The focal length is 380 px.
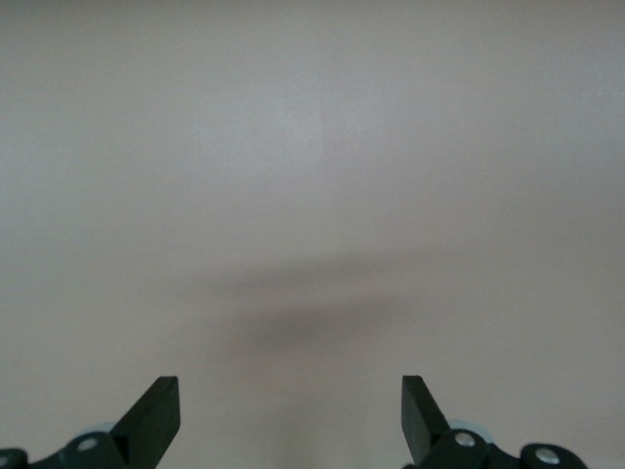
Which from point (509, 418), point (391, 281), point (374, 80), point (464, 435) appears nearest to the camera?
point (464, 435)

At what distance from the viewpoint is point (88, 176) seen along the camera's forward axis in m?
0.553

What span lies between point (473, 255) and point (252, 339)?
1.206 feet

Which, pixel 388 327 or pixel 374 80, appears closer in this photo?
pixel 374 80

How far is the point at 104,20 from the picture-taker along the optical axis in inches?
20.55

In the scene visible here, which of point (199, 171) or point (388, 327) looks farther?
point (388, 327)

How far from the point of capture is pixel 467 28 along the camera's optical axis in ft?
1.753

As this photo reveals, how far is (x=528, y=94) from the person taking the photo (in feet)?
1.803

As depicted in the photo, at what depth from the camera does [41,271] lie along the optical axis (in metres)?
0.571

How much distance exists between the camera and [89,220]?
562 millimetres

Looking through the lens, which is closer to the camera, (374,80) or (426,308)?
(374,80)

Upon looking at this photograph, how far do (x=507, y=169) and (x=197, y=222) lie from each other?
1.545ft

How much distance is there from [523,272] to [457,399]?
23.2cm

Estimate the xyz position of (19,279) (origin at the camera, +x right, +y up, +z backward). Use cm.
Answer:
(-45.3, -6.3, -57.2)

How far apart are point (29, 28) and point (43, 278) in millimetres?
356

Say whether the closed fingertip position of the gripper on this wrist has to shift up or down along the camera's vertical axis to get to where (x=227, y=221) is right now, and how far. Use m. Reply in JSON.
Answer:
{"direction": "up", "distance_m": 0.088}

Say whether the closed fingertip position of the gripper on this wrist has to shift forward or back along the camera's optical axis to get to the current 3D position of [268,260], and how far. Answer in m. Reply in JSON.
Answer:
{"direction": "forward", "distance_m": 0.413}

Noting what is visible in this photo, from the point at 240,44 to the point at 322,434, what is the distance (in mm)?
615

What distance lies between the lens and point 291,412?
0.615 meters

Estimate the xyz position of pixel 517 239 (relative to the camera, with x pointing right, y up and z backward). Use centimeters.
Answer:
(31.1, -0.2, -58.1)

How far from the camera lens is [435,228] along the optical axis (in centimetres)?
57.6

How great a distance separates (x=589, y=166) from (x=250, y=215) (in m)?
0.516

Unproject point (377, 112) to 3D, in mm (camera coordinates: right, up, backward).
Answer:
(90, 183, -549)

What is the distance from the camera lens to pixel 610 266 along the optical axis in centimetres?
59.0

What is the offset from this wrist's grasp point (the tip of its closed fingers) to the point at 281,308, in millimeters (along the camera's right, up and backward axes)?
(-42, -46, -425)

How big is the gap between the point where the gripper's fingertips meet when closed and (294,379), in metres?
0.472

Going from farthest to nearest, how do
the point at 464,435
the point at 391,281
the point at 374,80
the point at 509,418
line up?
the point at 509,418 → the point at 391,281 → the point at 374,80 → the point at 464,435
